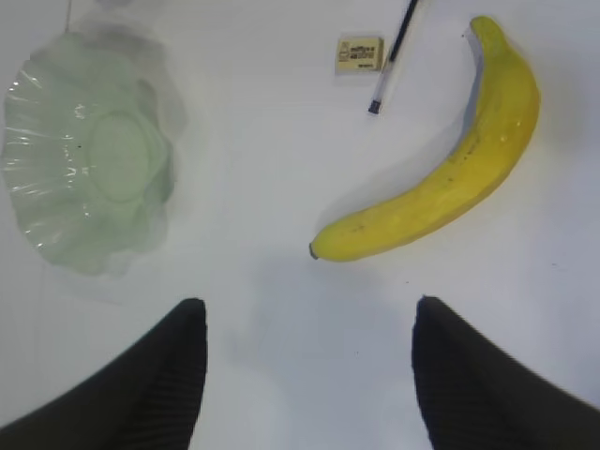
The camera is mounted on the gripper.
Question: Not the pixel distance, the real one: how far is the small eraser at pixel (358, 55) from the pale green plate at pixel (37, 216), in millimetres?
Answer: Around 358 millimetres, point to point.

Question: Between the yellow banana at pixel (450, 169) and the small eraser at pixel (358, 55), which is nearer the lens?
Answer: Going with the yellow banana.

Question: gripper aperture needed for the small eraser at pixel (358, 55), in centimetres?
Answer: Around 3.4 centimetres across.

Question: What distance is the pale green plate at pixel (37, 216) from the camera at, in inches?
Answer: Depth: 18.6 inches.

